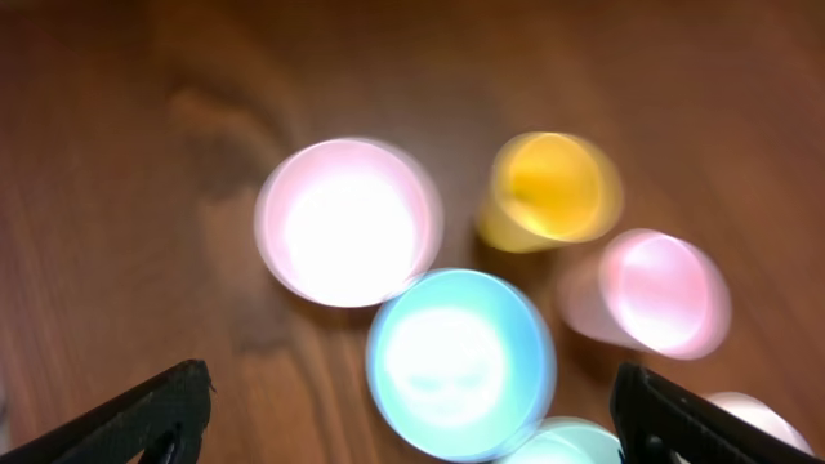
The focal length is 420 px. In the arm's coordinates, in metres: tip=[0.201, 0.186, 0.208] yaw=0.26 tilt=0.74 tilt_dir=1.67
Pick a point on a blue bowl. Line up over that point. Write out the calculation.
Blue bowl: pixel (459, 343)
Spot straight below the gripper: (366, 360)
Gap right in the image ~ 0.069 m
Gap up in the image ~ 0.013 m
Image right, in the arm's axes = (cos(yaw), sin(yaw)) = (cos(0.26), sin(0.26)) = (0.966, 0.257)
Image up, in the arm's axes = (-sin(yaw), cos(yaw)) = (-0.257, 0.966)
Move = gap right * image right + gap up * image up = 0.069 * (0.966, 0.257) + 0.013 * (-0.257, 0.966) = (0.063, 0.030) m
Goal = tip + move = (0.201, 0.186) + (0.063, 0.030) = (0.264, 0.216) m
Distance to move = sqrt(0.063**2 + 0.030**2) = 0.070 m
Lined up before the move (within 0.02 m)? 0.070 >= 0.02, so no
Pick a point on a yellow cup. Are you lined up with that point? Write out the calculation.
Yellow cup: pixel (551, 206)
Spot straight below the gripper: (366, 360)
Gap right in the image ~ 0.134 m
Gap up in the image ~ 0.113 m
Image right, in the arm's axes = (cos(yaw), sin(yaw)) = (cos(0.26), sin(0.26)) = (0.966, 0.257)
Image up, in the arm's axes = (-sin(yaw), cos(yaw)) = (-0.257, 0.966)
Move = gap right * image right + gap up * image up = 0.134 * (0.966, 0.257) + 0.113 * (-0.257, 0.966) = (0.100, 0.144) m
Goal = tip + move = (0.201, 0.186) + (0.100, 0.144) = (0.301, 0.330) m
Distance to move = sqrt(0.100**2 + 0.144**2) = 0.175 m
Lined up (within 0.02 m)? 0.175 >= 0.02, so no
